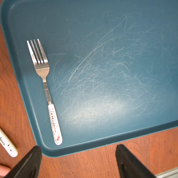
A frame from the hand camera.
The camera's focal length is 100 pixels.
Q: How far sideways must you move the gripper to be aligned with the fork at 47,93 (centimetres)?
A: left 5.8 cm
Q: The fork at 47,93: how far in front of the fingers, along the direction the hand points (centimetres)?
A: 9.1 cm
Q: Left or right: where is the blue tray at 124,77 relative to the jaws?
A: right
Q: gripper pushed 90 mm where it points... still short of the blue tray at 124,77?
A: yes
